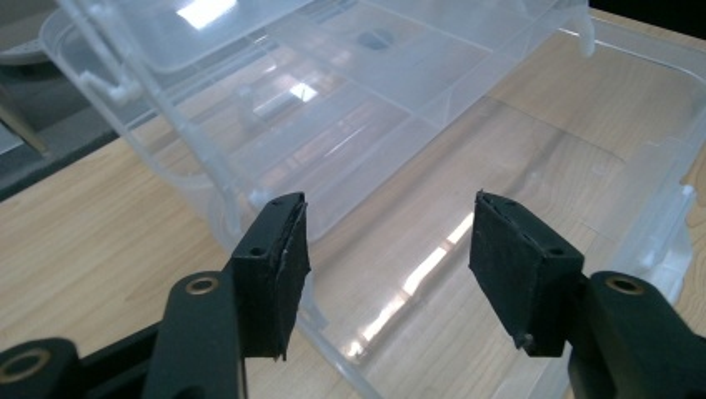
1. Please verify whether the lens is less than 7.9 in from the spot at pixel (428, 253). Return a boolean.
False
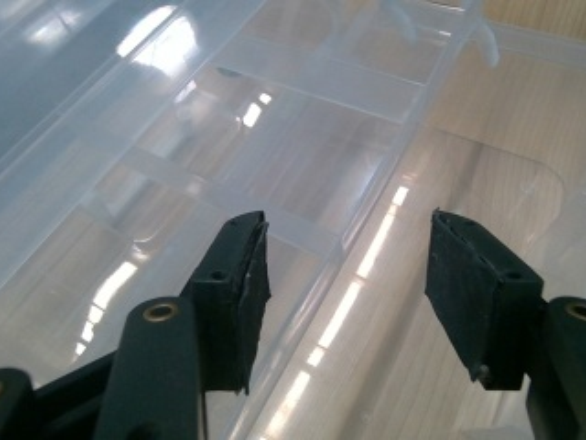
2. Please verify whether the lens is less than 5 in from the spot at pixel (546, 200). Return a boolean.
False
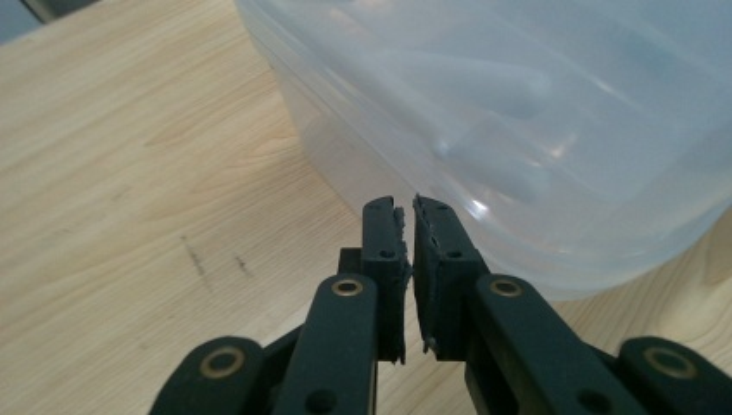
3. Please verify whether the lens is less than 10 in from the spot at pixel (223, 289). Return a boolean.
True
